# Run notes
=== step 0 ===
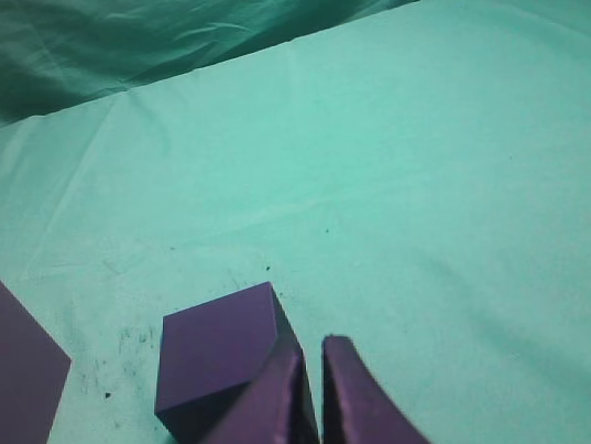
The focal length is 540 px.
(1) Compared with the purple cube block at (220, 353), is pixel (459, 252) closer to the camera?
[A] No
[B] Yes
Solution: [A]
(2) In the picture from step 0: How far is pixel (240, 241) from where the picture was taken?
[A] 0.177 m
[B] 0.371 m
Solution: [B]
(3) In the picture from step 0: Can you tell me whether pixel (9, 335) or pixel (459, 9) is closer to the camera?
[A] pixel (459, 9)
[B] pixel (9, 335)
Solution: [B]
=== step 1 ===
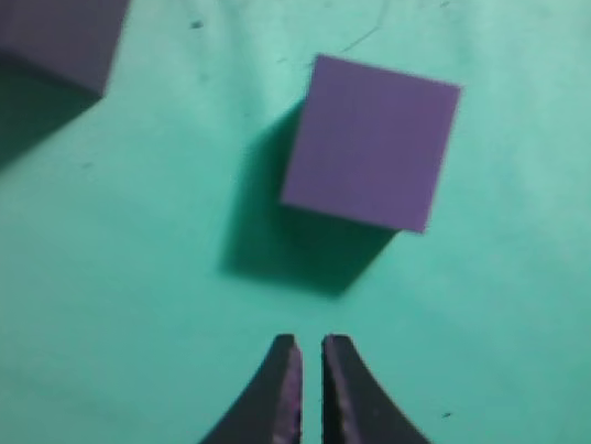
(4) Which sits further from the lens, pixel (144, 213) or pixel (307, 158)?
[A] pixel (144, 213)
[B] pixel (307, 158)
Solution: [A]
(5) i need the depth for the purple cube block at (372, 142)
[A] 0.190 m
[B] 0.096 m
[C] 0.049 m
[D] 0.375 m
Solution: [A]
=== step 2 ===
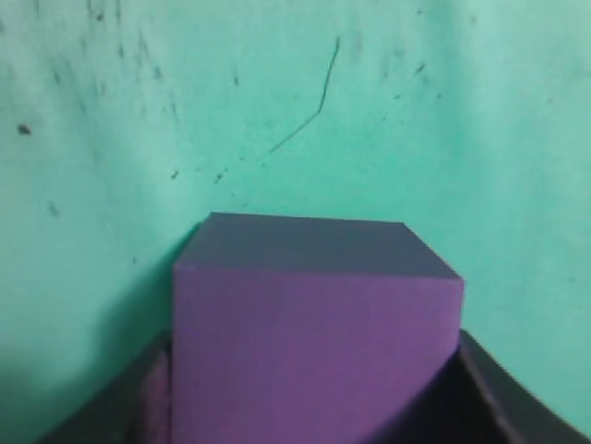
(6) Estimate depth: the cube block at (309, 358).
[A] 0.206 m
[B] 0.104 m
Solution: [B]
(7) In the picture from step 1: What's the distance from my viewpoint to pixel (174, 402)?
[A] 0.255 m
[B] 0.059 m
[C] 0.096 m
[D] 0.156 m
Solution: [A]
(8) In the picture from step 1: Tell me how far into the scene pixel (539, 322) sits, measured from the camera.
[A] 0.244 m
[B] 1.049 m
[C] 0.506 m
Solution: [A]
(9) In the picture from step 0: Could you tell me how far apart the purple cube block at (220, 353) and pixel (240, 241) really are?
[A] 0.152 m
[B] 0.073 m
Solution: [A]
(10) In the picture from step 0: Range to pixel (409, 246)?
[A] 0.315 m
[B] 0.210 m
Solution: [A]
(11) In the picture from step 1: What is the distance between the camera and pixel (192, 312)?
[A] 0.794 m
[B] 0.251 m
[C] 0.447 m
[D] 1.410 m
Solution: [B]
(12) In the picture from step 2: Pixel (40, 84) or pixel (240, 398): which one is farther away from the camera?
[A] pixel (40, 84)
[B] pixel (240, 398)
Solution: [A]
